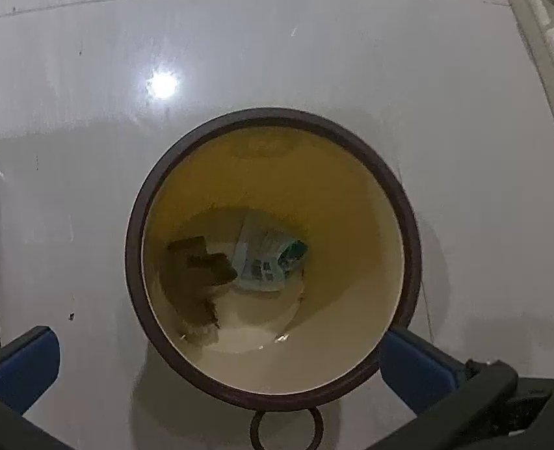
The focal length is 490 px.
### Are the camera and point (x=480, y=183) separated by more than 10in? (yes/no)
yes

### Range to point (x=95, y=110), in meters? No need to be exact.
0.63

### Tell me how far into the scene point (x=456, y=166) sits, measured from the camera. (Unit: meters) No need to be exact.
0.77

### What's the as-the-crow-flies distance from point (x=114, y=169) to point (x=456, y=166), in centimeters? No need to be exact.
54

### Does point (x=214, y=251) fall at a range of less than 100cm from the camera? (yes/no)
yes

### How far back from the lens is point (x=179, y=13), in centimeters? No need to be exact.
69

